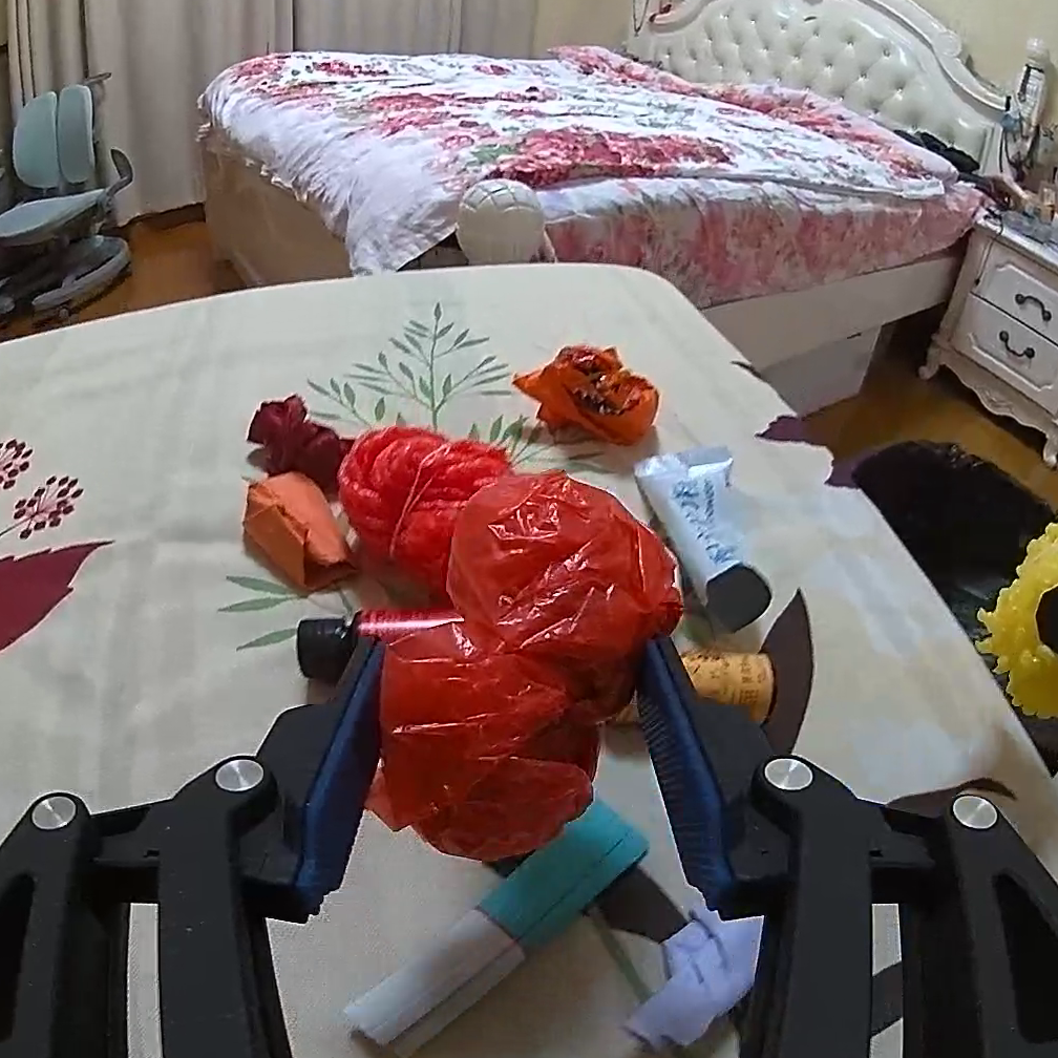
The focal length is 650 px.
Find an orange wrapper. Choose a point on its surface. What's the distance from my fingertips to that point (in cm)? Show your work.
Where the fingertips would meet: pixel (516, 661), depth ≈ 13.1 cm
Orange wrapper: pixel (588, 389), depth ≈ 28.3 cm
Forward = object depth - fingertip depth = 28.3 - 13.1 = 15.2 cm
Right of the fingertips ≈ 3.1 cm
Down from the fingertips ≈ -8.0 cm
Total distance = √(forward² + right² + down²) = √(15.2² + 3.1² + (-8.0)²) = 17.5 cm
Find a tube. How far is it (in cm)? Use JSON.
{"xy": [686, 489], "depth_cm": 24.7}
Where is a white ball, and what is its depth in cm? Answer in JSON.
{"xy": [501, 218], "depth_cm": 60.7}
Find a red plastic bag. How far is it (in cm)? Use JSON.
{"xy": [494, 706], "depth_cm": 9.7}
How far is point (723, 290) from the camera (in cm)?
94.1
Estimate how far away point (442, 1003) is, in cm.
11.7
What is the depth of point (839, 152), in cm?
120.5
